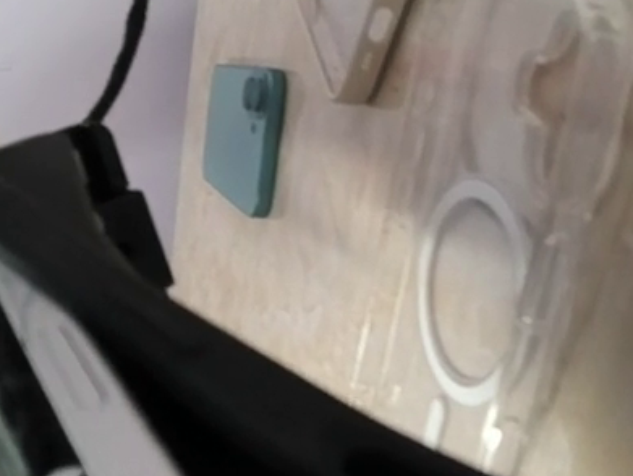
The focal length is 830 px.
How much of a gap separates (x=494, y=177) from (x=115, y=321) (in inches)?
4.72

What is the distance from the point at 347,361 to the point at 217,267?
0.23m

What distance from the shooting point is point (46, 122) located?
0.66 meters

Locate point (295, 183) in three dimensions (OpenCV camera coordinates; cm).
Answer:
(-0.9, -2.3, 34.8)

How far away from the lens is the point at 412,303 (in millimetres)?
233

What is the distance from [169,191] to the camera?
698mm

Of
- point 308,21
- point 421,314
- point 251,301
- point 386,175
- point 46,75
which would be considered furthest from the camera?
point 46,75

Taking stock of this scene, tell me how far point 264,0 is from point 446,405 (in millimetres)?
279

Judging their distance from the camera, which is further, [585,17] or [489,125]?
[489,125]

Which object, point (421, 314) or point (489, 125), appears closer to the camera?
point (489, 125)

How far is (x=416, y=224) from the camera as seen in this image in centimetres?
23.4

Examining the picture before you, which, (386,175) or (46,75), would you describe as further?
(46,75)

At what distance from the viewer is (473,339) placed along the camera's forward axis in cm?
19.8

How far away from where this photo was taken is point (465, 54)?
211 millimetres

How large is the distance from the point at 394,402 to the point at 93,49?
507 mm

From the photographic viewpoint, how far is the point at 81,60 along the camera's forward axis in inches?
25.83

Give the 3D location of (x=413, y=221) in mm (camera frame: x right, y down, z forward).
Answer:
(28, -5, 235)

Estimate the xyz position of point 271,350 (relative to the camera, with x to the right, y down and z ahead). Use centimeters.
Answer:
(-2.0, 5.1, 36.9)

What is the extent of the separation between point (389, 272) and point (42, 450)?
156 millimetres

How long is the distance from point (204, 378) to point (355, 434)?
1.8 cm

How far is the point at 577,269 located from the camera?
161mm

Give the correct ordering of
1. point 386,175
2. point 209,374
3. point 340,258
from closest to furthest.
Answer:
1. point 209,374
2. point 386,175
3. point 340,258

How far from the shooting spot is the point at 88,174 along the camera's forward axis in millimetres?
203
